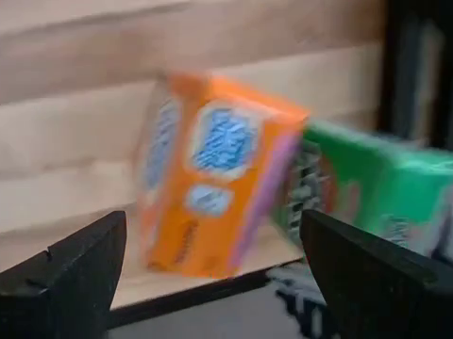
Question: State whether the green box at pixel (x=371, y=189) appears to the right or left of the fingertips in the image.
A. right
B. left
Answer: A

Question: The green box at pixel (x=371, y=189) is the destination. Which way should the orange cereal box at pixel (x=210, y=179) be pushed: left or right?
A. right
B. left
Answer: A

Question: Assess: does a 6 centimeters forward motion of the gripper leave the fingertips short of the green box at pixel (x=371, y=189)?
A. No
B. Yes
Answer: A

